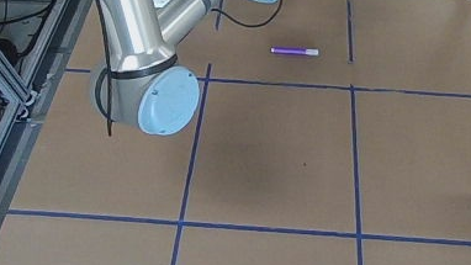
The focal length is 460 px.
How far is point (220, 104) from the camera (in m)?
1.22
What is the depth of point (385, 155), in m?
1.13
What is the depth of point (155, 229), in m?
1.02
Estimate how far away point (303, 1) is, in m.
1.44
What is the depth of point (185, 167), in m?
1.11
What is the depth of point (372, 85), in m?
1.25
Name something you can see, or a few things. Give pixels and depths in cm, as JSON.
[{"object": "purple highlighter pen", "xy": [289, 51], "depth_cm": 130.7}]
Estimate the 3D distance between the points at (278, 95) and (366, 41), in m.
0.33
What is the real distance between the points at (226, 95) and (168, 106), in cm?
50.4
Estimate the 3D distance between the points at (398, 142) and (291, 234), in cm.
36.5
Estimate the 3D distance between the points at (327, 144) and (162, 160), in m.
0.41
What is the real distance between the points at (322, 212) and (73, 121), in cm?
67.6
